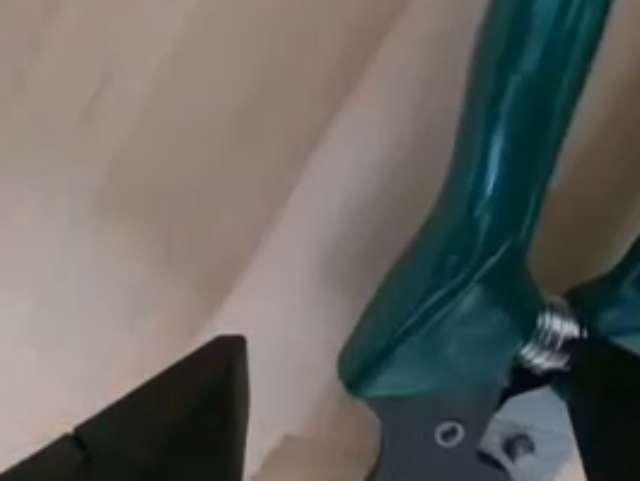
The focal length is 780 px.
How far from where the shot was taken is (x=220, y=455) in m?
0.090

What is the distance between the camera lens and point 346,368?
0.375ft

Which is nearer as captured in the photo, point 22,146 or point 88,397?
point 22,146

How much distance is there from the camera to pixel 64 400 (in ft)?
0.390

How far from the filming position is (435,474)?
122 millimetres

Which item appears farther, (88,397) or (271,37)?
(88,397)

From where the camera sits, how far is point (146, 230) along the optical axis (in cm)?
10.7

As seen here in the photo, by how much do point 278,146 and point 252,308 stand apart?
0.026 m

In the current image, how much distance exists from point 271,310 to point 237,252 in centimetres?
1.1

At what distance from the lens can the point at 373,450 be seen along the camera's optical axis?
13.2 centimetres

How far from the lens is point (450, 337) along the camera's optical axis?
109 mm

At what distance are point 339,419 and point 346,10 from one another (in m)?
0.066

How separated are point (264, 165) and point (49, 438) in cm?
5.6

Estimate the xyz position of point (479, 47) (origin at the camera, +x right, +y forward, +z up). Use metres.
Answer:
(0.020, 0.096, 0.024)

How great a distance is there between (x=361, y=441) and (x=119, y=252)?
5.2 centimetres

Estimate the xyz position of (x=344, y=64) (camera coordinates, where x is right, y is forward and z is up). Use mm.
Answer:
(3, 98, 22)

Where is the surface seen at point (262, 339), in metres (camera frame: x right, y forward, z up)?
(-0.009, 0.118, -0.015)

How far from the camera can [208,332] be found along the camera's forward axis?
116 millimetres

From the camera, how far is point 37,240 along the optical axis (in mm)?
105

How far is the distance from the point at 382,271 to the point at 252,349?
2.3cm
